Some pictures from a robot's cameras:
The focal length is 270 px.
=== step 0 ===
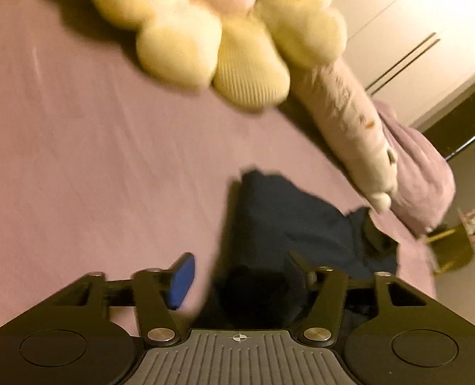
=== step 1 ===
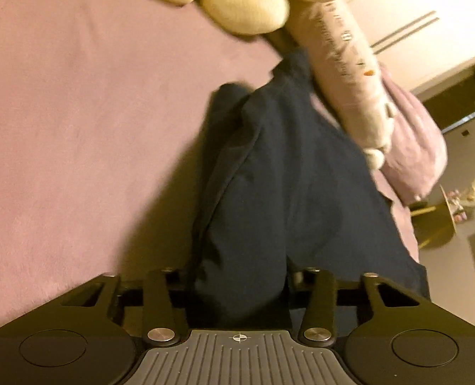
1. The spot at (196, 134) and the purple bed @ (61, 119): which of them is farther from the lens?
The spot at (196, 134)
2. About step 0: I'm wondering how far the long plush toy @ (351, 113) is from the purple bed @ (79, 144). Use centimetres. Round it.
53 cm
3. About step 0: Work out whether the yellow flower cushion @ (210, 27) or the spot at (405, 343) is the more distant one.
The yellow flower cushion @ (210, 27)
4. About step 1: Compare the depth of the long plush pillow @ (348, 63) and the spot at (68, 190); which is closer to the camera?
The spot at (68, 190)
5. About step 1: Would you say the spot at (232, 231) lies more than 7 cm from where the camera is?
Yes
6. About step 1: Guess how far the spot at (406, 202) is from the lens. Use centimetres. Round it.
78 cm
